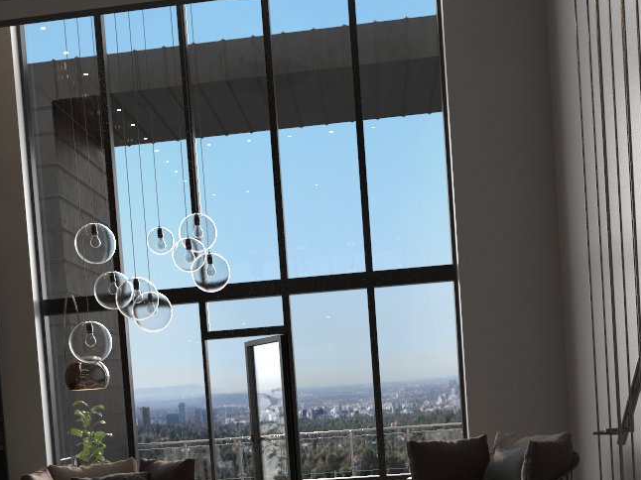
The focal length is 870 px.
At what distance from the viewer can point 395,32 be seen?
9308 millimetres

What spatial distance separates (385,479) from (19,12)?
21.2 ft

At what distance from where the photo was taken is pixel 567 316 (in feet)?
27.3

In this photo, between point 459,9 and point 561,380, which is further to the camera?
point 459,9

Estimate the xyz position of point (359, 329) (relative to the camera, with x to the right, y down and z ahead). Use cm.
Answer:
(40, 90, 884)

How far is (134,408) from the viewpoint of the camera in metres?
8.85

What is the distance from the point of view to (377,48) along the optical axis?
929cm

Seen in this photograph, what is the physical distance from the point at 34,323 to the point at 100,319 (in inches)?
26.5

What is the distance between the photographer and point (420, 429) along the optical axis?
28.3ft

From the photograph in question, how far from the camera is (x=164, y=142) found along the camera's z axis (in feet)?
30.5

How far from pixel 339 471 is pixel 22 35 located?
5561mm

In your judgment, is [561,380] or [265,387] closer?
[561,380]

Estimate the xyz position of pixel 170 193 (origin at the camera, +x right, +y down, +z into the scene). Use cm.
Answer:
(-155, -46, 920)

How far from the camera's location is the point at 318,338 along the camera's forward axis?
29.0ft

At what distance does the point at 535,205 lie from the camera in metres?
8.66

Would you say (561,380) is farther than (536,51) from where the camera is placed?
No

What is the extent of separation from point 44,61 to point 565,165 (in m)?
5.35

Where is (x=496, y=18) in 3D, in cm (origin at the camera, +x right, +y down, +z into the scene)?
(165, -203, 898)

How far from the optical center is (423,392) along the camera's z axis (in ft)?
28.5

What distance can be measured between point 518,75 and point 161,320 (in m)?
5.11

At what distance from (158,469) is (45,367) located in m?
2.46
